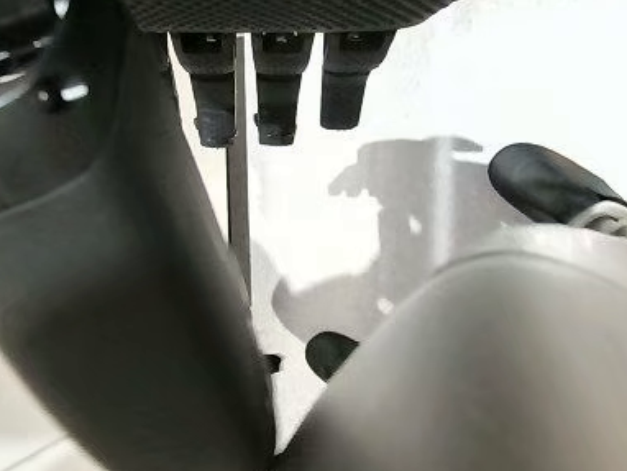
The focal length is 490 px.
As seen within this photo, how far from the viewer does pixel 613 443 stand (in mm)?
99

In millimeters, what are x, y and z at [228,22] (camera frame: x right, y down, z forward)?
(-15, -37, 86)

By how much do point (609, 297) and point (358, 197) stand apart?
0.622m

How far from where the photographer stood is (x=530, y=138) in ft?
2.144

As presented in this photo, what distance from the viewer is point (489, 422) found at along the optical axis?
3.88 inches

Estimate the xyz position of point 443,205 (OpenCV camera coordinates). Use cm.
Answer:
(16.9, -3.9, 69.7)

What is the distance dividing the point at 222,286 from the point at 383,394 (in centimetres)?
4.8

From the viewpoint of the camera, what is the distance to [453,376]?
0.108 m

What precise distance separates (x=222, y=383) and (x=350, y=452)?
0.030 meters

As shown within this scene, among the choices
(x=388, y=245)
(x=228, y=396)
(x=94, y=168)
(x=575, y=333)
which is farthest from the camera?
(x=388, y=245)

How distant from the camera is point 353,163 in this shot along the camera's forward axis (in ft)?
2.450

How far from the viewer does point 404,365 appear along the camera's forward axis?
0.109m

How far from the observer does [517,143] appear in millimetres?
633

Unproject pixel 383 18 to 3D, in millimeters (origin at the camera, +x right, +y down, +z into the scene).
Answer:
(12, -38, 89)

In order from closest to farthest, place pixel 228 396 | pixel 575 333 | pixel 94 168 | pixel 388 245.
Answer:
pixel 94 168, pixel 228 396, pixel 575 333, pixel 388 245

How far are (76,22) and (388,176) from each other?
69.5 centimetres

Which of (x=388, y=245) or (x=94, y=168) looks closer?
(x=94, y=168)

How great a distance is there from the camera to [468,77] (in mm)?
677

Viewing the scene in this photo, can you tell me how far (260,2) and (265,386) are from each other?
6.3 cm

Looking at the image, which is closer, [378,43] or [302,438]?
[302,438]

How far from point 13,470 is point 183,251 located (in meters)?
0.403

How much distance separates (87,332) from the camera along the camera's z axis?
0.189 feet

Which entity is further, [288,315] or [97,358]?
[288,315]
